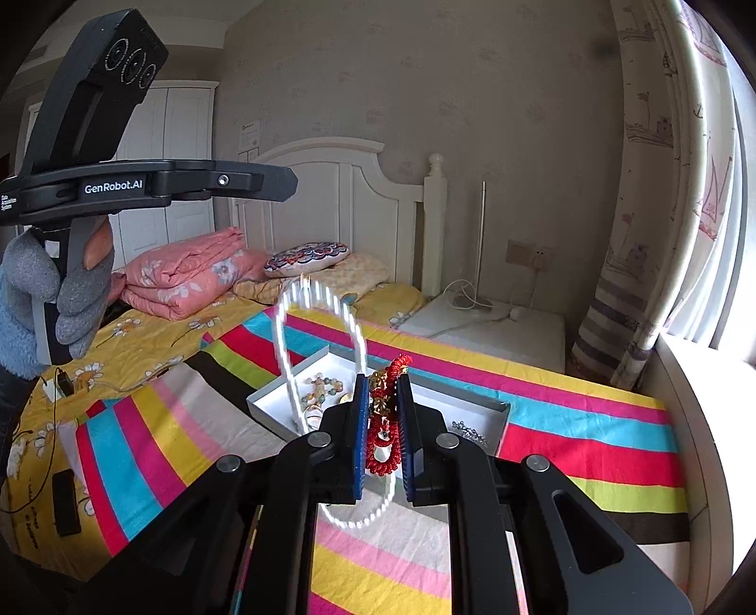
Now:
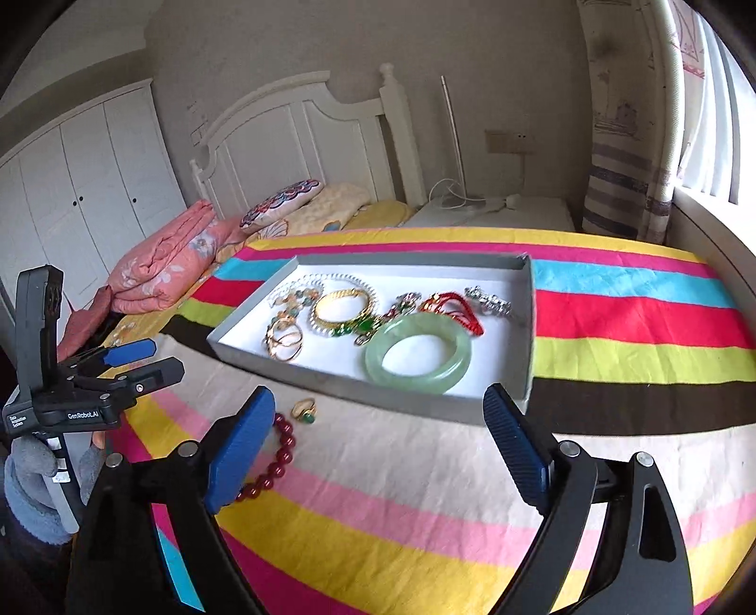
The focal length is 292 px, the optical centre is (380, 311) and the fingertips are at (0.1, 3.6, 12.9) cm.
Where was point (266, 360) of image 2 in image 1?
[293, 434]
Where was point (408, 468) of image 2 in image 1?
[396, 532]
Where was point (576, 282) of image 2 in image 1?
[542, 420]
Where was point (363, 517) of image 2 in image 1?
[362, 556]
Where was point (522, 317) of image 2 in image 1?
[490, 446]
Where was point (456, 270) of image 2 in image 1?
[453, 397]
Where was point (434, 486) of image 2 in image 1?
[411, 545]
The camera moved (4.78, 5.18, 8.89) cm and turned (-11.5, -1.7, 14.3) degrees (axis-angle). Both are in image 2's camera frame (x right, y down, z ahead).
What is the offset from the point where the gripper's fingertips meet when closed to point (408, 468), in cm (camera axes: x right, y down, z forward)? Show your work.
Same point in image 1: (396, 532)
Lens distortion: too large to triangulate
Depth ≈ 15.5 cm
Right of the camera ≈ 1.7 cm
Down from the camera ≈ 9.3 cm
From the fingertips = (right, down, depth) - fingertips = (1.7, 9.3, 15.5) - (0.1, 3.6, 12.9) = (1.6, 5.7, 2.6) cm
Is that point where the fingertips would close? no
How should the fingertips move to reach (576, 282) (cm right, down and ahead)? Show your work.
Same point in image 1: (542, 420)
Lens distortion: too large to triangulate
Depth ≈ 25.1 cm
Right of the camera ≈ 20.2 cm
Down from the camera ≈ -3.0 cm
From the fingertips = (right, down, depth) - fingertips = (20.2, -3.0, 25.1) - (0.1, 3.6, 12.9) = (20.1, -6.6, 12.2) cm
Is that point where the fingertips would close? no
